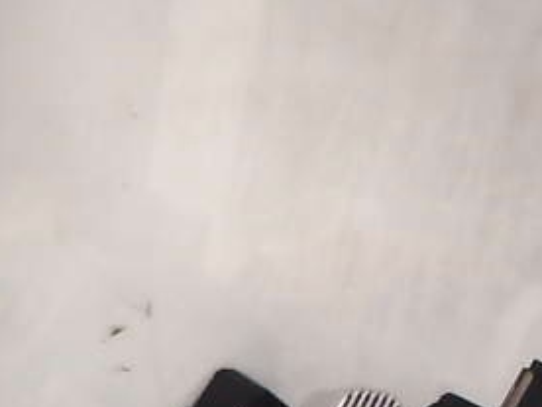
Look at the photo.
Work out which of the spot at pixel [407, 291] and the spot at pixel [116, 97] is closer to the camera. Format: JSON
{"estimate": "spot at pixel [116, 97]"}
Measure the spot at pixel [407, 291] to the spot at pixel [12, 345], straight line. I need it in centimetres. Format: JSON
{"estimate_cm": 18.4}
What's the z-distance of the spot at pixel [12, 345] from the camera in centimetres? Format: JSON
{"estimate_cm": 29.1}
